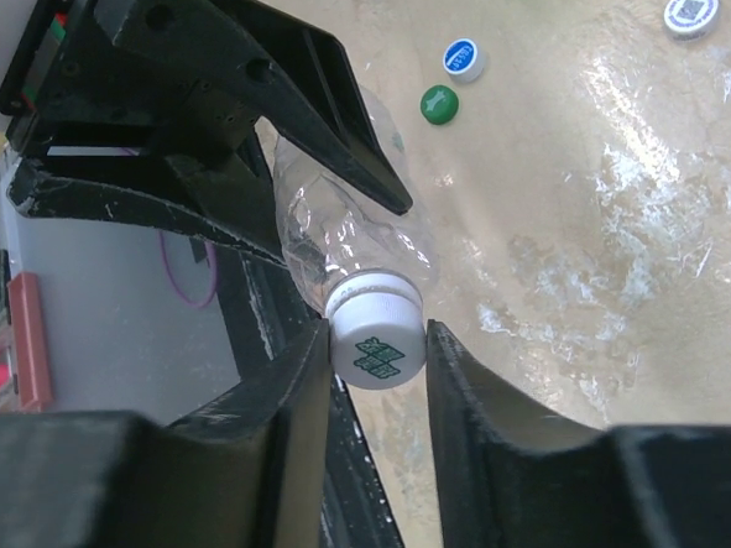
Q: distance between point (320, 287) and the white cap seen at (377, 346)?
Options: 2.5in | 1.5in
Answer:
1.5in
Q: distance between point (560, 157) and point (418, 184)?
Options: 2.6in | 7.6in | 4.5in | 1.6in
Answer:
4.5in
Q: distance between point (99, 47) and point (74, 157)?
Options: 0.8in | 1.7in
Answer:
1.7in
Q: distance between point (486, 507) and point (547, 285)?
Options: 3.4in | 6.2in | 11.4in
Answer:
11.4in
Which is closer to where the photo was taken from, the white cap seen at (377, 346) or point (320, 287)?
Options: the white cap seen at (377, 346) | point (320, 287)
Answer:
the white cap seen at (377, 346)
